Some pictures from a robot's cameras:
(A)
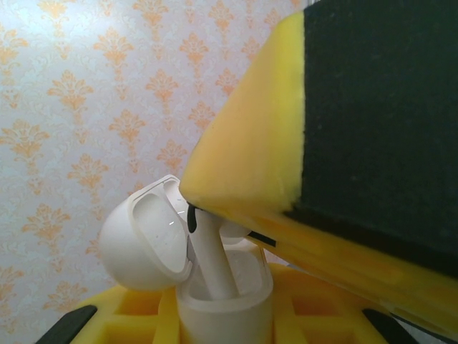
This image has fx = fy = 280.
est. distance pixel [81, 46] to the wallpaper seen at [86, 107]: 0.087 m
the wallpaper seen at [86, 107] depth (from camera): 0.420 m
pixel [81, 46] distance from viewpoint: 0.407 m
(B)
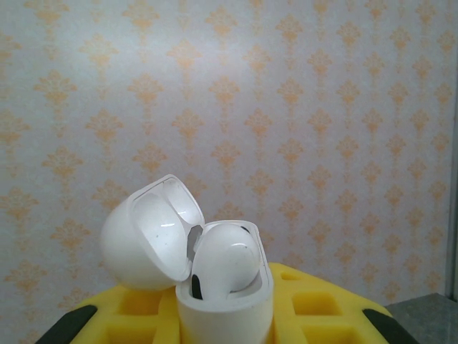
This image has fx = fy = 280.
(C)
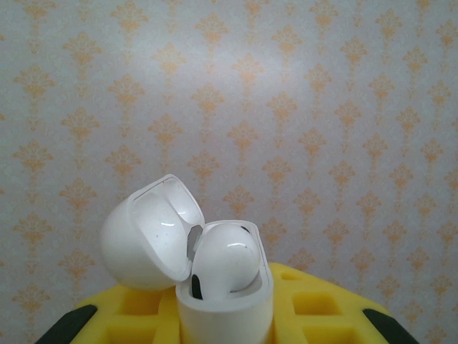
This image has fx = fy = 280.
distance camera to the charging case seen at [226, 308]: 0.055 m
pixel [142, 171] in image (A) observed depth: 0.482 m
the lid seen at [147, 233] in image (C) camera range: 0.063 m
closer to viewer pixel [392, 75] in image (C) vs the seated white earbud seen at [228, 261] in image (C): the seated white earbud seen at [228, 261] in image (C)
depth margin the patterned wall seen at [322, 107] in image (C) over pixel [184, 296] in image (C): 0.495 m
